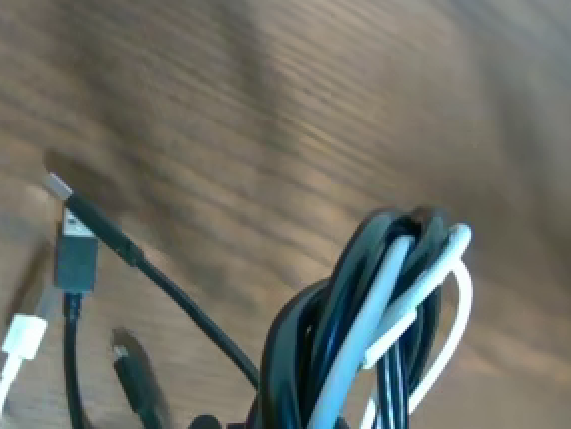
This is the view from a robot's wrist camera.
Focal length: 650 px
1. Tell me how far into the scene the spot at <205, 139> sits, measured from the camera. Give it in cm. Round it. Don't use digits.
twenty-nine centimetres
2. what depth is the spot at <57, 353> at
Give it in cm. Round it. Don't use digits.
twenty-four centimetres
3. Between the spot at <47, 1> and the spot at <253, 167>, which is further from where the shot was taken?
the spot at <253, 167>
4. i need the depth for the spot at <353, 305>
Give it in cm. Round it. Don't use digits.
nine centimetres
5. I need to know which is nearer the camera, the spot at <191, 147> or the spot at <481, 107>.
the spot at <191, 147>
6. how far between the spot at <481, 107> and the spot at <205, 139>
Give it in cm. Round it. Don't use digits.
eighteen centimetres
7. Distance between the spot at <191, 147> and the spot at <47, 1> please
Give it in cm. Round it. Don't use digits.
eight centimetres
